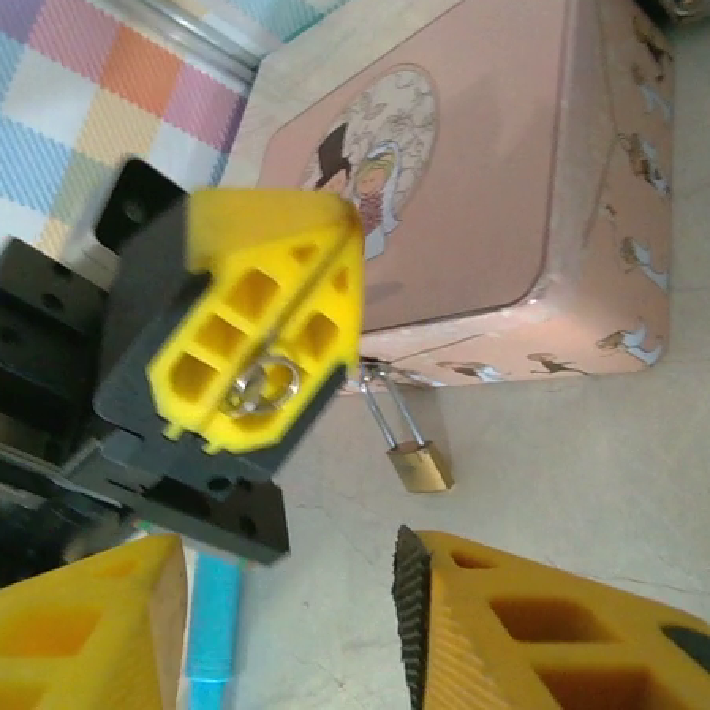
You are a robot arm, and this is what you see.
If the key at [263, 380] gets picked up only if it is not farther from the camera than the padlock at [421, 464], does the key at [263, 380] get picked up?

yes

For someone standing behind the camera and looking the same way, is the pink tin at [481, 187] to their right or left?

right

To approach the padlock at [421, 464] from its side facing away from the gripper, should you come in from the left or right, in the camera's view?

right

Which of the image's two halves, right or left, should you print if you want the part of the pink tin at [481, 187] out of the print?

left

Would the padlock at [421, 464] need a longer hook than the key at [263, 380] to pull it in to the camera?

yes

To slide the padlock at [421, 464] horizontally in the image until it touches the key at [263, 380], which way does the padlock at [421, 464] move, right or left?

left

